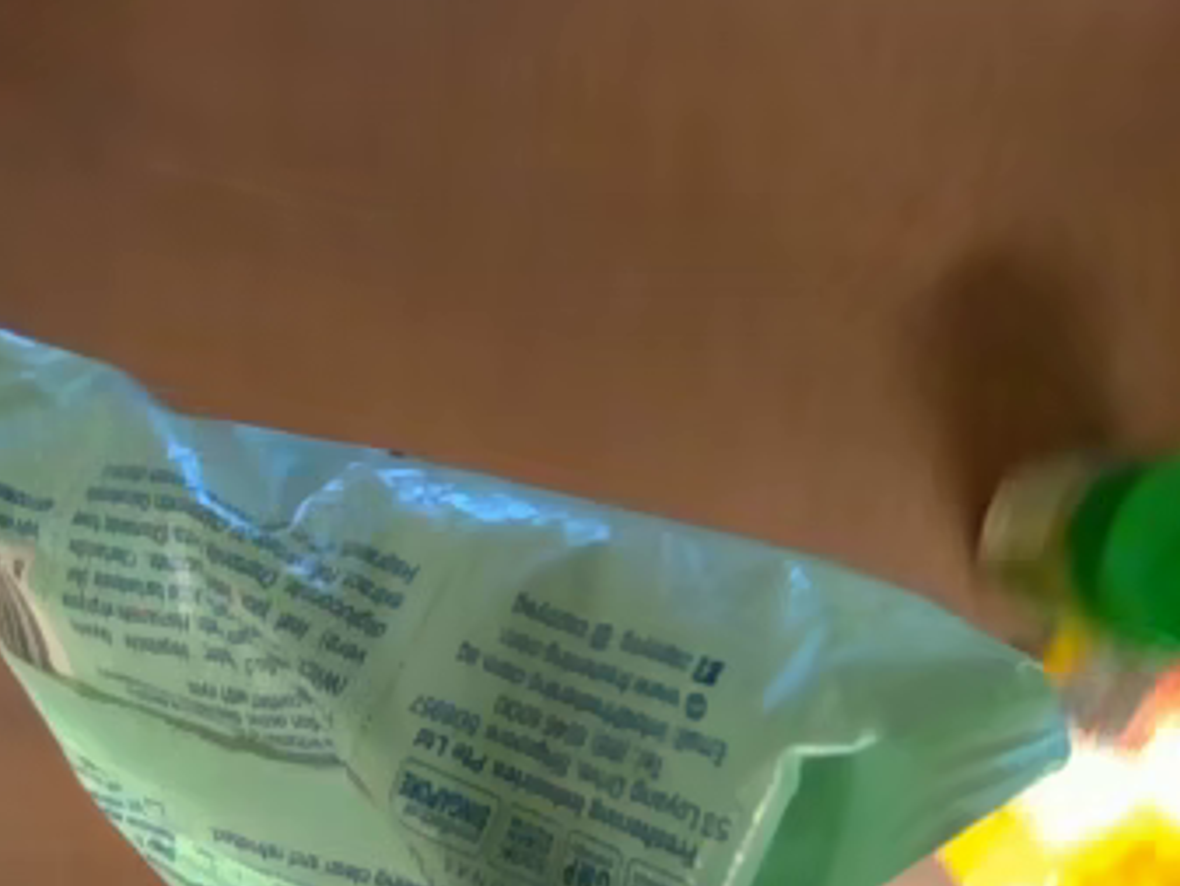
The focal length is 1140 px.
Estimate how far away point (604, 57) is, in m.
0.387
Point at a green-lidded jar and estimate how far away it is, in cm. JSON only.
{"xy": [1160, 541], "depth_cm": 33.2}
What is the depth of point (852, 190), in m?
0.401
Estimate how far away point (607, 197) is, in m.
0.391
